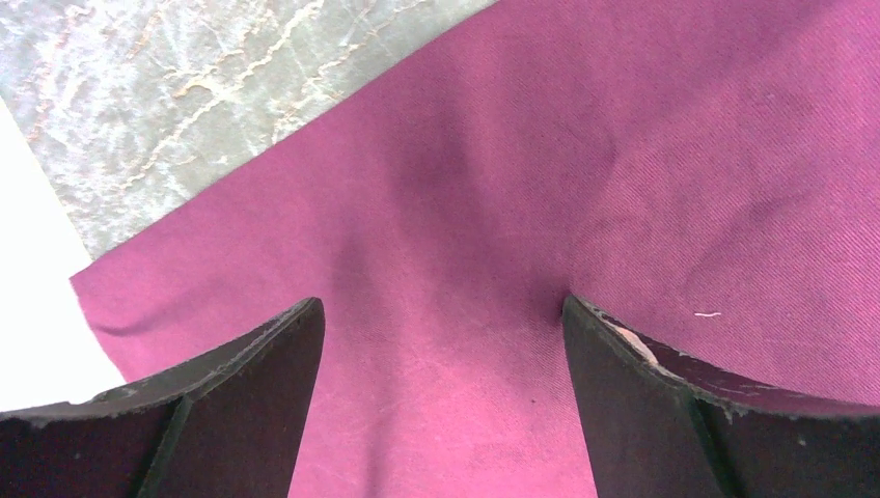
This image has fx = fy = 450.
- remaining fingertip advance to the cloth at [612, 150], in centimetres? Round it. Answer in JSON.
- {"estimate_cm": 2}
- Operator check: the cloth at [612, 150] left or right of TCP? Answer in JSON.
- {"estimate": "right"}
